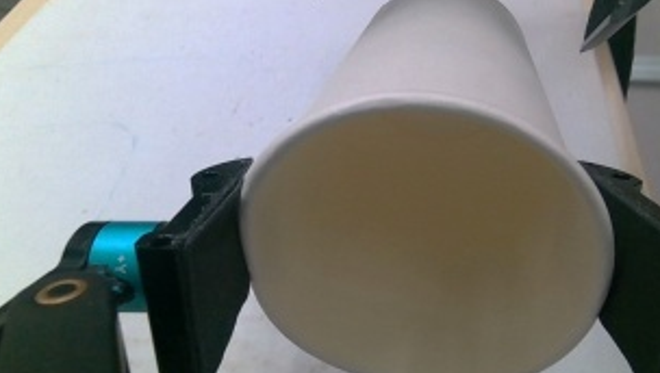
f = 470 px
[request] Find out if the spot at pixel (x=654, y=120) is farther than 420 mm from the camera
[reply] Yes
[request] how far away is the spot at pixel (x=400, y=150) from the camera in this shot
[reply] 79 mm
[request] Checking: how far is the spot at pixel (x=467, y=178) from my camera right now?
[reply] 79 mm
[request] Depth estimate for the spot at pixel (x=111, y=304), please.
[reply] 68 mm
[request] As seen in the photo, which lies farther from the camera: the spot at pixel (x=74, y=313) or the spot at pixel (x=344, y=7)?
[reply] The spot at pixel (x=344, y=7)
